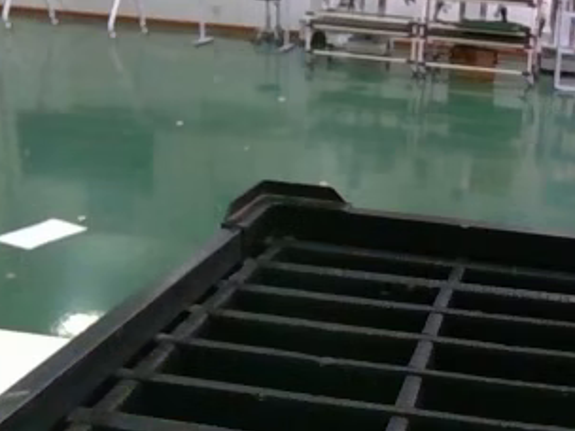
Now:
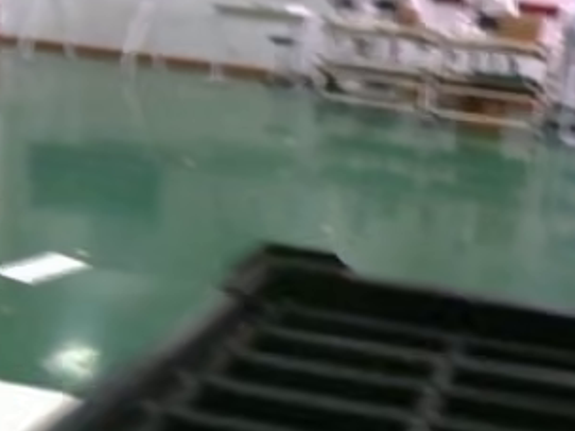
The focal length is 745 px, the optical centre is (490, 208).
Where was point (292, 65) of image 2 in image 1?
[279, 22]
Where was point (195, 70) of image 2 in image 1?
[183, 32]
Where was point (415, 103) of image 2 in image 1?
[406, 55]
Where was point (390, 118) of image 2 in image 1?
[381, 71]
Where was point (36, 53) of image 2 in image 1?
[18, 21]
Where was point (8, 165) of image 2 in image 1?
[0, 134]
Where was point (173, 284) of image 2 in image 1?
[173, 244]
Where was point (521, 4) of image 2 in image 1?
out of view
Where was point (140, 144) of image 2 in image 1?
[131, 108]
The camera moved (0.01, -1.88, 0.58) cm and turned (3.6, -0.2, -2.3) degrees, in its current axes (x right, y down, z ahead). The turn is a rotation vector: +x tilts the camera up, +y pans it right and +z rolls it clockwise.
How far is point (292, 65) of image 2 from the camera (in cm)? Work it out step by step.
In image 1: (279, 22)
Lens distortion: small
Corrected for the turn = (279, 22) rotated by (-3.6, 0.2, 2.3) degrees = (291, 63)
Parallax in y = 63 - 65 = -2 px, too small to triangulate
Depth by eye: about 671.2 cm
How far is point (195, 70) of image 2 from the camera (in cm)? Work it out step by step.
In image 1: (183, 32)
Lens distortion: small
Corrected for the turn = (183, 32) rotated by (-3.6, 0.2, 2.3) degrees = (196, 69)
Parallax in x = 196 - 195 = 1 px, too small to triangulate
Depth by eye: about 687.1 cm
